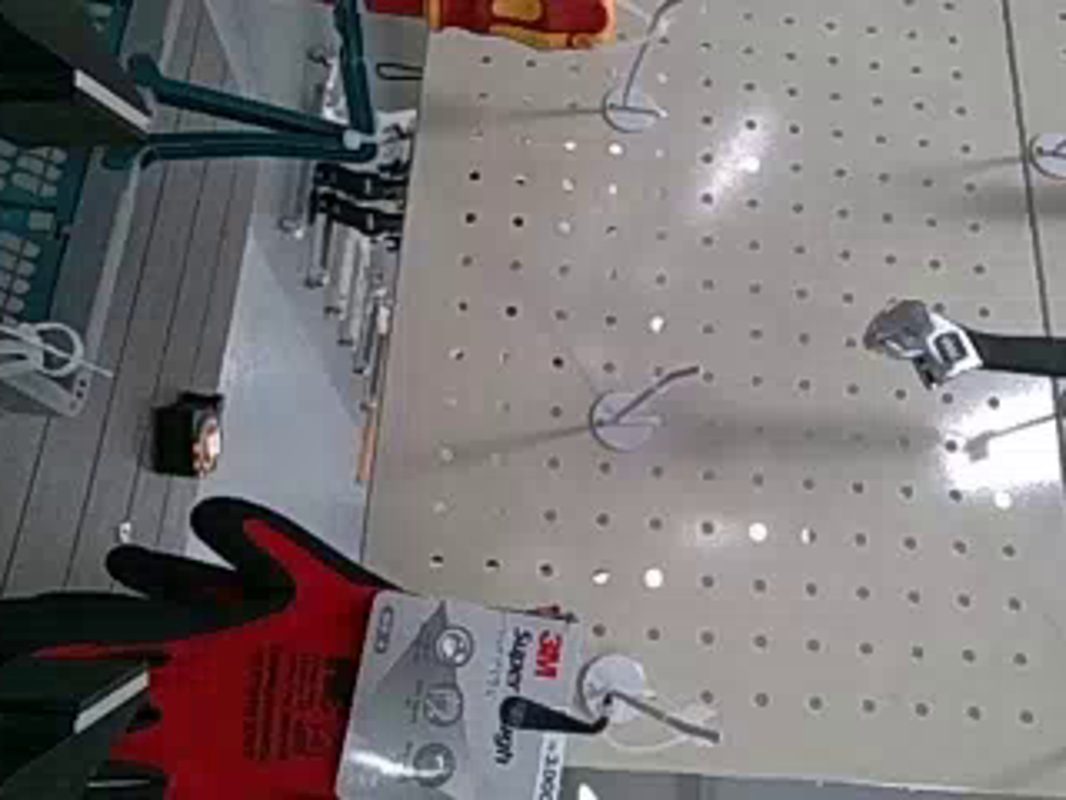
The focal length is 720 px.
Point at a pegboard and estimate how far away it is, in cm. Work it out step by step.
Position in the image: (821, 561)
Opposite edges: (388, 398), (1051, 398)
Size in the image = 1051 − 388 = 663 px
True size ≈ 39.1 cm
Distance from the camera = focal length × true size ÷ size in the image = 720 × 39.1 ÷ 663 = 42.5 cm
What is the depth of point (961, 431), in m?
0.417
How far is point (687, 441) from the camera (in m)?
0.405
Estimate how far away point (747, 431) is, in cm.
40.9
